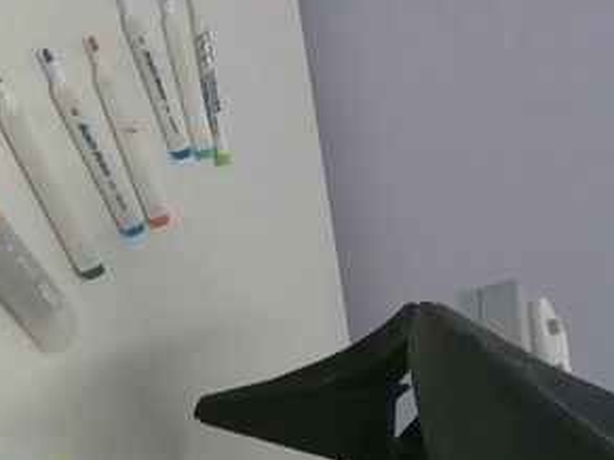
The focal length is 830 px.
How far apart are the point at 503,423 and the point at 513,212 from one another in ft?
2.463

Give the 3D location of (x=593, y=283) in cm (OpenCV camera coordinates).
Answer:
(26.7, 5.1, 82.0)

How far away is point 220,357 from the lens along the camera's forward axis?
1.744ft

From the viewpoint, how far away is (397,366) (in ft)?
1.176

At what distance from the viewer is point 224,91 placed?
0.601 meters

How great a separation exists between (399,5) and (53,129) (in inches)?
21.94

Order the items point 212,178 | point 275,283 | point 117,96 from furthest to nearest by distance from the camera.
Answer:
point 275,283 > point 212,178 > point 117,96

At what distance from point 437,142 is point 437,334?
2.408 ft

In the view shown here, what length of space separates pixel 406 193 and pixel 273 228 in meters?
0.245

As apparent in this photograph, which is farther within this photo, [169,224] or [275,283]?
[275,283]

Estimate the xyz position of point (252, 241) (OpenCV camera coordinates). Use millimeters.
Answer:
(-42, 9, 617)

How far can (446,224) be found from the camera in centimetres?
85.9

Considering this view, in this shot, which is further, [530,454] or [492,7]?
[492,7]

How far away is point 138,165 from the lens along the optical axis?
447 mm

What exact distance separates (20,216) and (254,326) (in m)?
0.270

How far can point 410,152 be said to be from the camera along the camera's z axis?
2.843 feet

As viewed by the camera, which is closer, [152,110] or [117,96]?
[117,96]

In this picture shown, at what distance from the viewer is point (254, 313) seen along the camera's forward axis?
0.597 m

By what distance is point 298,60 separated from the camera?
80.6 centimetres

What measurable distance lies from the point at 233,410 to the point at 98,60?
192 millimetres

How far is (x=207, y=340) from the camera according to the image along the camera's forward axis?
51.7cm

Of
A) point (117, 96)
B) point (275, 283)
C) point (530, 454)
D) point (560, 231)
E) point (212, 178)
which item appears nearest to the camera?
point (530, 454)

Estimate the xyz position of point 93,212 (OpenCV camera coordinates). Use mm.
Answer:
(-108, -9, 409)
